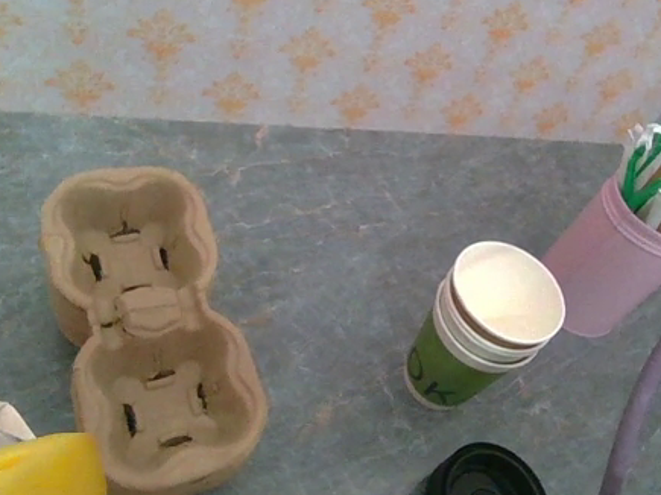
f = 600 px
(1) From the viewpoint of this shot, is the spot at pixel 417,381 under 90 cm away? True or false?
Solution: true
(2) Is the spot at pixel 368,263 more remote from the camera than the spot at pixel 347,116? True or false?
Solution: false
(3) What's the distance to the spot at pixel 482,410 from the camera position?
Solution: 52.0 cm
